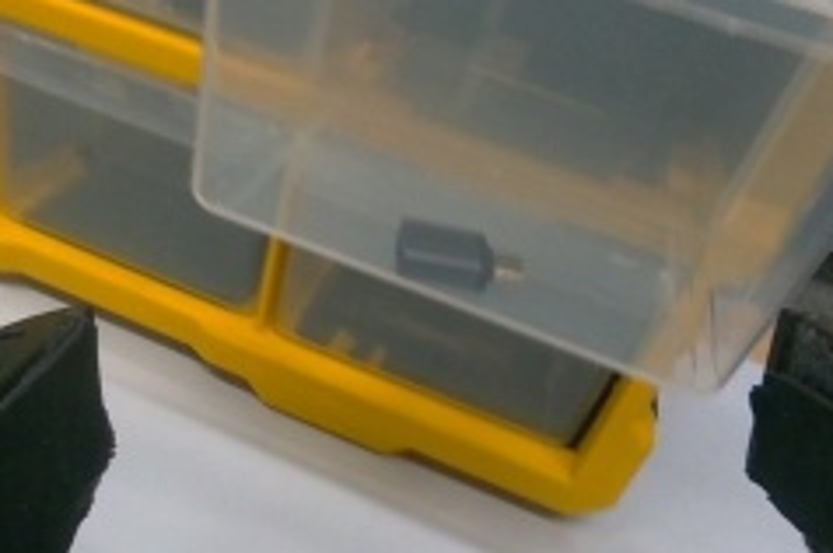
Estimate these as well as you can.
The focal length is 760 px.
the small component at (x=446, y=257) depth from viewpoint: 6 in
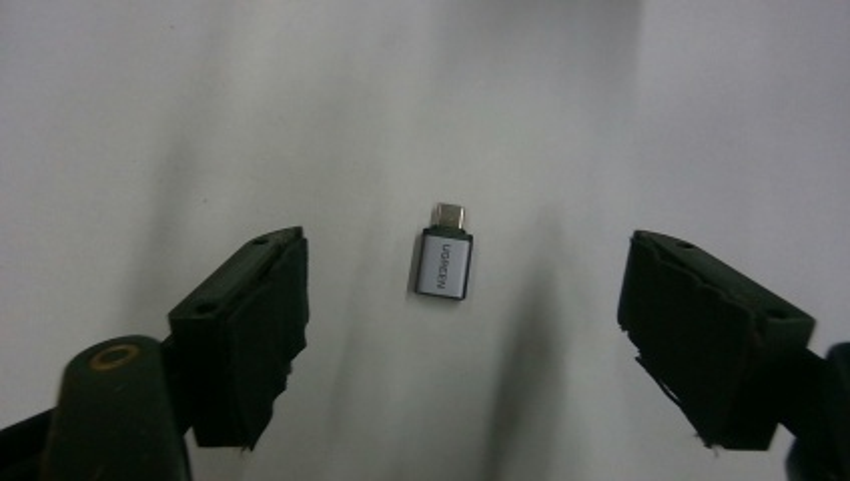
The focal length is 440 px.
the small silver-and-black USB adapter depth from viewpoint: 5 in
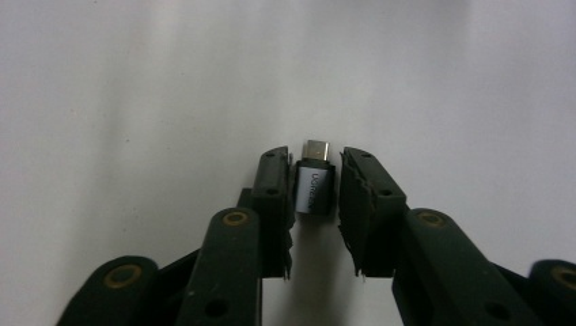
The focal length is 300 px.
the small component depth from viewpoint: 4 in
